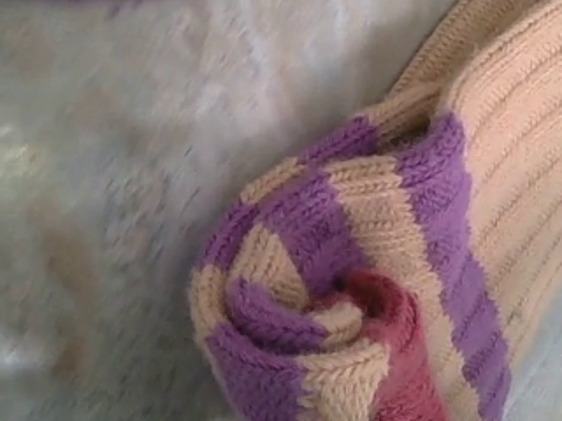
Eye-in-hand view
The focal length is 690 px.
<question>Of the point at (336, 335) and the point at (432, 55), which has the smaller depth?</question>
<answer>point at (336, 335)</answer>
<question>Of the two, the point at (461, 381) and the point at (85, 130), which is closest to the camera?</question>
<answer>point at (85, 130)</answer>
<question>Let me know whether the point at (28, 6) is farther from the camera than 5 in.</question>
<answer>no</answer>
<question>Let me know the depth of the point at (237, 332). [inches] A rough figure will do. Number only.</question>
<answer>3</answer>
<question>Say the depth of the point at (283, 78). [inches] A rough figure will do. Number only.</question>
<answer>4</answer>
<question>Please estimate how far the point at (28, 6) lies from the point at (461, 381). [inches] A rough figure will do. Number only.</question>
<answer>4</answer>
